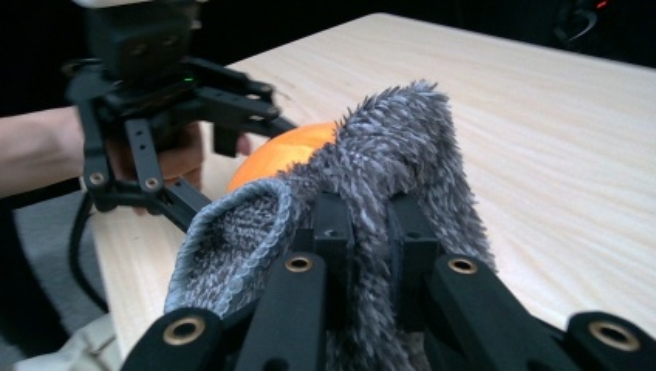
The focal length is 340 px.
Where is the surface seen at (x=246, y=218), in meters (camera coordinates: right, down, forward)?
(-0.024, 0.010, 0.098)

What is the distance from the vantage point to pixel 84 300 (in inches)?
41.04

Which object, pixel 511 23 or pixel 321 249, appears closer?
pixel 321 249

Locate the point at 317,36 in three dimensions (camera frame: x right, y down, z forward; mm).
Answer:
(-18, -285, 642)

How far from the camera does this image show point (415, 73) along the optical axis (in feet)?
1.546

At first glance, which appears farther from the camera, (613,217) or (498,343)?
(613,217)

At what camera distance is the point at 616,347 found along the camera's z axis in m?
0.052

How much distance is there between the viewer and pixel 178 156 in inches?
8.45

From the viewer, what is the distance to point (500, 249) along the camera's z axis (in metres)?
0.240

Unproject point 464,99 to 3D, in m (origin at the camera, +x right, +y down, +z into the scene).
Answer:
(0.164, -0.102, 0.400)

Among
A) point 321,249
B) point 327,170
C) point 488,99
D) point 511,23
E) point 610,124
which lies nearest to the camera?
point 321,249

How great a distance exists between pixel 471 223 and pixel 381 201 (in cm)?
3.5

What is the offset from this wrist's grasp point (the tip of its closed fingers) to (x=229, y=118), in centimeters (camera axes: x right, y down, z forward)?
(-6.9, -4.8, 9.5)

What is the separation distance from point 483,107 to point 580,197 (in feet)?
0.508

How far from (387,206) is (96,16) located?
0.170 m

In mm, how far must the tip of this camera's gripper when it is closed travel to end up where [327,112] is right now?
323

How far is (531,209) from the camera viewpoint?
0.866 feet

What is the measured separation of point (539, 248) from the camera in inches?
9.35

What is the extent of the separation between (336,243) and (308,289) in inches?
0.57

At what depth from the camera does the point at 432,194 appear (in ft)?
0.326

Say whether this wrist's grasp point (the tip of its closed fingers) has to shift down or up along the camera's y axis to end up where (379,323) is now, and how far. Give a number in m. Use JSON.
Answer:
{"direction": "down", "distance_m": 0.025}

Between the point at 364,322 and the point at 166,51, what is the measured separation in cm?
18.8

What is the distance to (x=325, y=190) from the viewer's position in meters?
0.092

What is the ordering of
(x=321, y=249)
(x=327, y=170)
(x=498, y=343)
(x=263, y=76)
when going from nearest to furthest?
(x=498, y=343) → (x=321, y=249) → (x=327, y=170) → (x=263, y=76)

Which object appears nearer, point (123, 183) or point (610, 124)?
point (123, 183)

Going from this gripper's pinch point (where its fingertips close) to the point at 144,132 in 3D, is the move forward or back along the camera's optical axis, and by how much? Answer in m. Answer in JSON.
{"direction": "forward", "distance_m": 0.063}

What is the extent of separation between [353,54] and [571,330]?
55.1 centimetres
